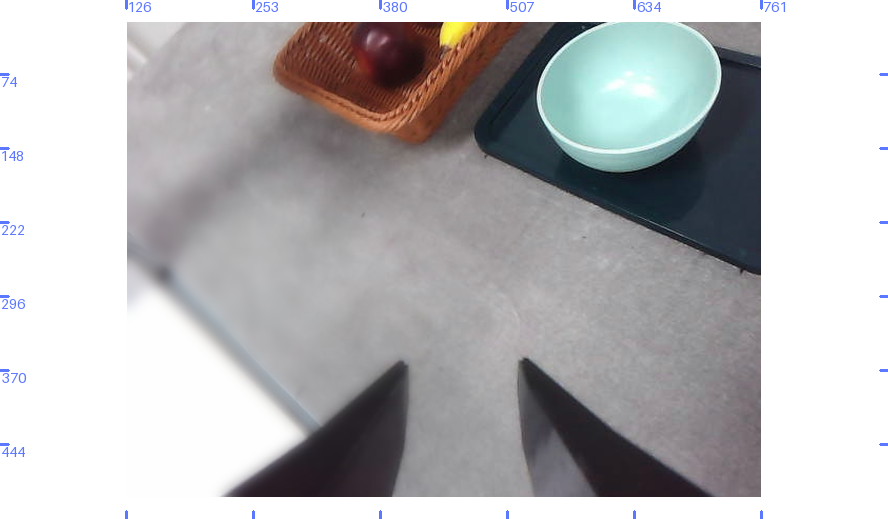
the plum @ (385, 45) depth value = 0.440 m.
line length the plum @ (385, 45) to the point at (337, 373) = 0.294 m.
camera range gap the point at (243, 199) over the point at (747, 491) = 0.246 m.
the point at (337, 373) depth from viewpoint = 0.375 m.
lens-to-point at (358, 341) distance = 0.380 m.
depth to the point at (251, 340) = 0.418 m.
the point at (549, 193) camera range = 0.380 m.
